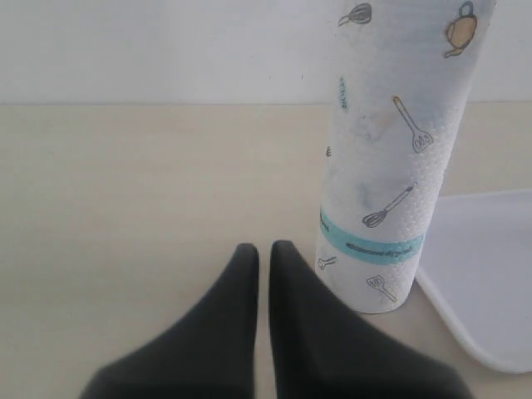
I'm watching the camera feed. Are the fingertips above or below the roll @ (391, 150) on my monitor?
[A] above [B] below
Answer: [B] below
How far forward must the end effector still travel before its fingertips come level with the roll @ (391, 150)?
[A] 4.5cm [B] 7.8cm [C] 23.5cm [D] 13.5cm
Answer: [D] 13.5cm
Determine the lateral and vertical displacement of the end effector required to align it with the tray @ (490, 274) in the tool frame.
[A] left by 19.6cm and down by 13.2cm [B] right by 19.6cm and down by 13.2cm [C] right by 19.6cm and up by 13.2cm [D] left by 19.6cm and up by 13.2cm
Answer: [B] right by 19.6cm and down by 13.2cm
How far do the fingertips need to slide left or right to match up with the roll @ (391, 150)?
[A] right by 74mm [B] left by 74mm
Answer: [A] right by 74mm
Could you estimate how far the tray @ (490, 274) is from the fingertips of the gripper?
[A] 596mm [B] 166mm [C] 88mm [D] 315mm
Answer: [D] 315mm
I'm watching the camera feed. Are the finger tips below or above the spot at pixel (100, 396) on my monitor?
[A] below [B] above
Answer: [B] above
